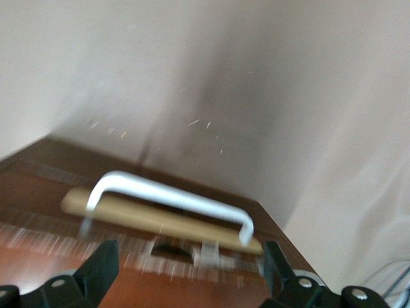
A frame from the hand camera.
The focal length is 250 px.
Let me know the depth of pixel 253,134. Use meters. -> 0.401 meters
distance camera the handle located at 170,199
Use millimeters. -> 241 millimeters
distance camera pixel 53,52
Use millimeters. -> 313 millimeters
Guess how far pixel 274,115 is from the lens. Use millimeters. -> 398 millimeters
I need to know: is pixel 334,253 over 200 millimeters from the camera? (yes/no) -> Yes
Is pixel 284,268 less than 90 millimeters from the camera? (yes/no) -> No
